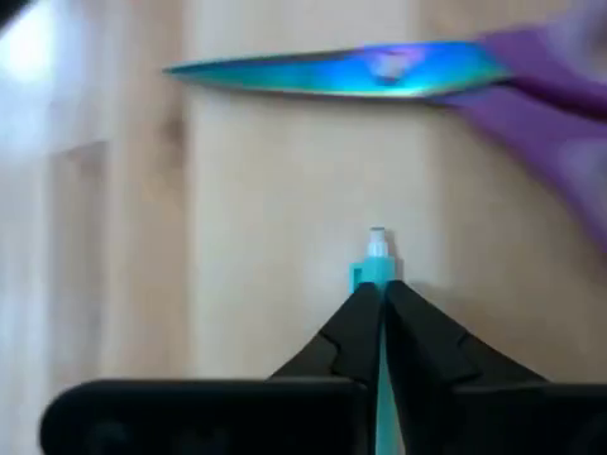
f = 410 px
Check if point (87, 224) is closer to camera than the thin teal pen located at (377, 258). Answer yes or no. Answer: no
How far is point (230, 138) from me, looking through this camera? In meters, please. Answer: roughly 0.145 m
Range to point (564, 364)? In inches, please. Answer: roughly 3.5 in
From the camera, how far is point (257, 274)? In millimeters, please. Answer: roughly 133 mm
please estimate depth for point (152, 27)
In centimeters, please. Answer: roughly 17.1 cm
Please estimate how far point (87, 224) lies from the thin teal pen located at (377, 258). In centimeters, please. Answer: roughly 12.7 cm
